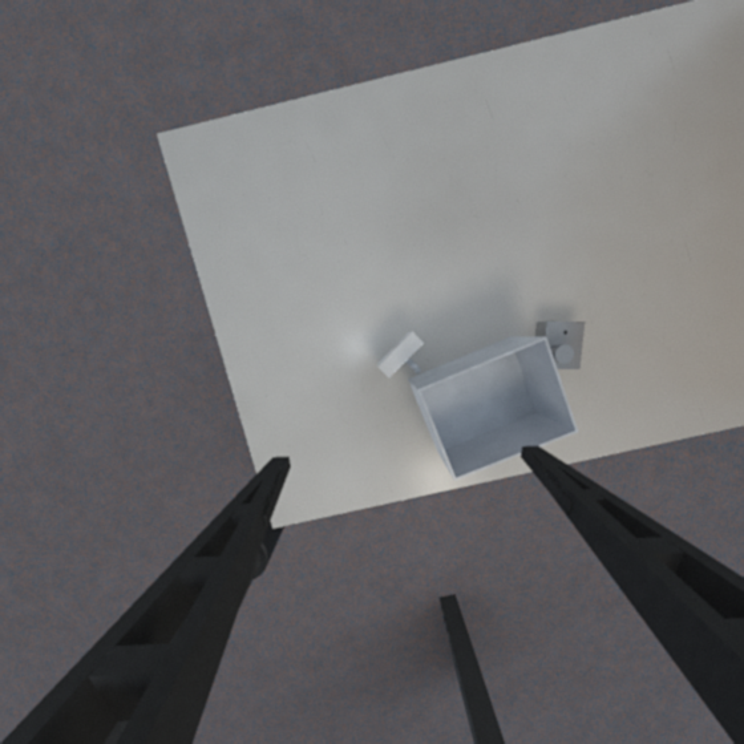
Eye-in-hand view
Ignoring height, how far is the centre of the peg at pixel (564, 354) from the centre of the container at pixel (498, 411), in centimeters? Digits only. 13
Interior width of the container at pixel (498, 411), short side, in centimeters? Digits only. 13
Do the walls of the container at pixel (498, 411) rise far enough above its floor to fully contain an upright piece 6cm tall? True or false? True
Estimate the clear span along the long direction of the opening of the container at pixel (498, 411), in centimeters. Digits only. 17
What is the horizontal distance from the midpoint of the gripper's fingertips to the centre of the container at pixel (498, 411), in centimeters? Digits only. 17
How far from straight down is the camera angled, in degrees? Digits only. 7
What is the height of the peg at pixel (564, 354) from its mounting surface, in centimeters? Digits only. 2
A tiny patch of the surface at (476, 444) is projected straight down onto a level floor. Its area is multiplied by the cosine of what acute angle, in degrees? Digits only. 89
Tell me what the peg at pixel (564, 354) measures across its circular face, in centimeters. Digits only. 3
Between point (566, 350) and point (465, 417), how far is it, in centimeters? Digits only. 18
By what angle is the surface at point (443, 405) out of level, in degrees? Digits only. 0
